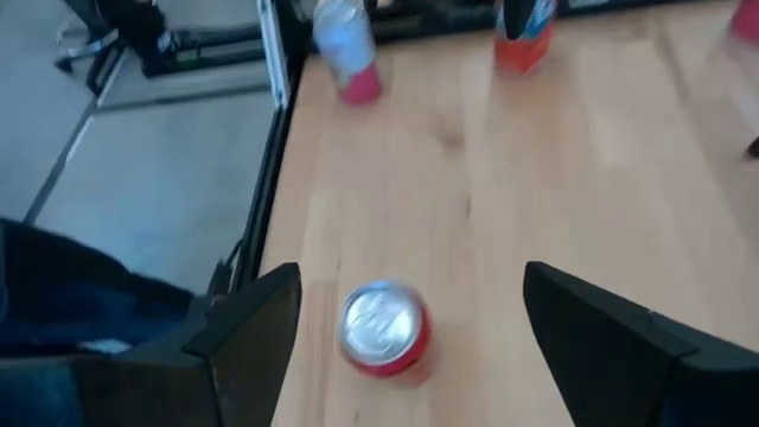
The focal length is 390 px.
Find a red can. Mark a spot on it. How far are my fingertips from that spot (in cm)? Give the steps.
Where the fingertips would meet: at (417, 279), depth ≈ 10.9 cm
Red can: at (384, 329), depth ≈ 24.9 cm
Ahead = object depth - fingertip depth = 24.9 - 10.9 = 14.0 cm
Right of the fingertips ≈ -0.7 cm
Down from the fingertips ≈ 5.6 cm
Straight-line distance = sqrt(ahead^2 + right^2 + down^2) = sqrt(14.0^2 + (-0.7)^2 + 5.6^2) = 15.1 cm
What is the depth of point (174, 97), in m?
1.771
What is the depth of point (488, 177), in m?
0.429
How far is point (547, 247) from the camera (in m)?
0.377
